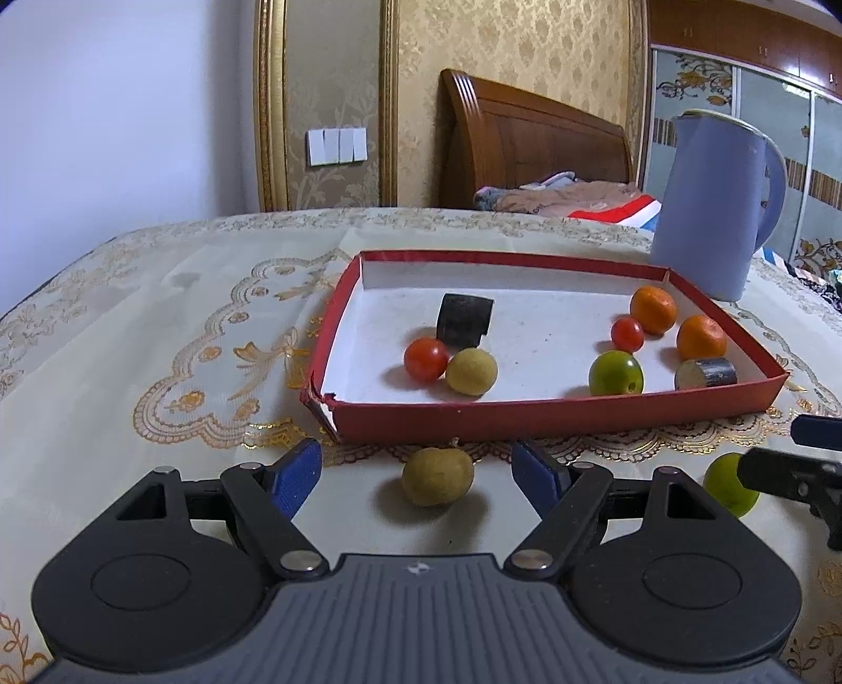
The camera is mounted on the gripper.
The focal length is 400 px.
To close the gap between the green fruit near x=615, y=371 and the red tomato near x=425, y=357 by moving only the red tomato near x=425, y=357, which way should the arm slide it in the image, right or left? Right.
Would the lilac kettle get closer to the centre if the camera's view shifted right? Yes.
Scanning the photo from top to bottom, which of the lilac kettle or the red tomato near x=425, y=357 would you reach first? The lilac kettle.
If the lilac kettle were put where the green fruit near x=615, y=371 is and the green fruit near x=615, y=371 where the lilac kettle is, would the green fruit near x=615, y=371 be moving away from the camera? Yes.
From the camera's view, which side of the green fruit near x=615, y=371 should I push, right or left, to slide it away from the red tomato near x=425, y=357? Left.
If the red tomato near x=425, y=357 is ranked as more distant from the camera than the lilac kettle, is that ranking correct or wrong? Wrong.
